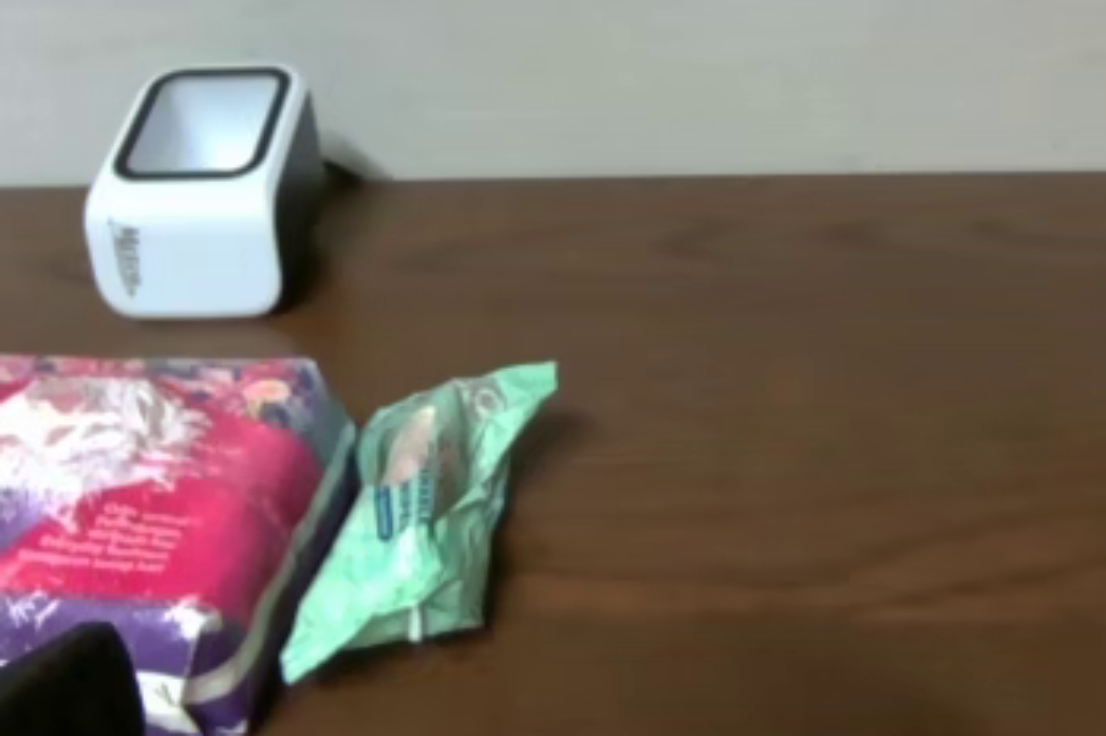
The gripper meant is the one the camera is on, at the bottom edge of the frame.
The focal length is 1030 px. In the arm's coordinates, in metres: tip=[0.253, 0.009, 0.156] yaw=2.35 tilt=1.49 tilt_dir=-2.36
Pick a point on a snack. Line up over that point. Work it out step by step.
Snack: pixel (115, 493)
Going straight down, the gripper lands: below the image
Offset right in the image ≈ -0.147 m
Offset up in the image ≈ 0.155 m
Image right, in the arm's axes = (cos(yaw), sin(yaw)) = (cos(2.35), sin(2.35)) = (-0.703, 0.711)
Image up, in the arm's axes = (-sin(yaw), cos(yaw)) = (-0.711, -0.703)
Move = offset right × image right + offset up × image up = -0.147 × (-0.703, 0.711) + 0.155 × (-0.711, -0.703) = (-0.007, -0.213) m
Target = tip + move = (0.253, 0.009) + (-0.007, -0.213) = (0.246, -0.204) m
Length of the move = √((-0.007)² + (-0.213)²) = 0.213 m
Lined up already (within 0.02 m)? 0.213 ≥ 0.02, so no
